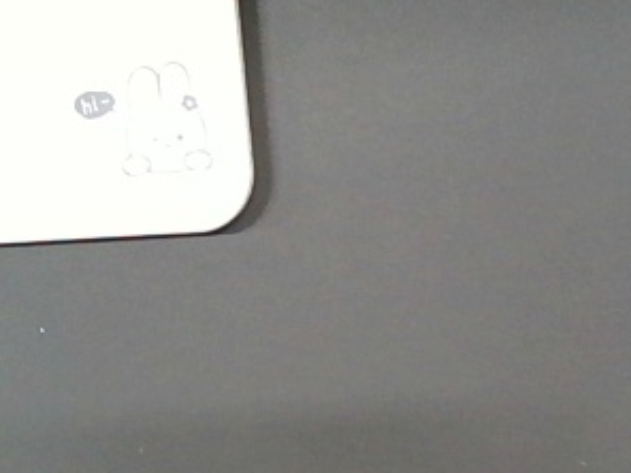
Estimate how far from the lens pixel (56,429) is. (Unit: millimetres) 562 mm
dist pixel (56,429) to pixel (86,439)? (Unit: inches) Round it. 1 in
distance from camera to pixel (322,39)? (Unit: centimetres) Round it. 48 cm
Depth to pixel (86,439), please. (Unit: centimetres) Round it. 55 cm
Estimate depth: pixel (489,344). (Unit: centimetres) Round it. 46 cm
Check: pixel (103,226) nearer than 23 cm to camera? no
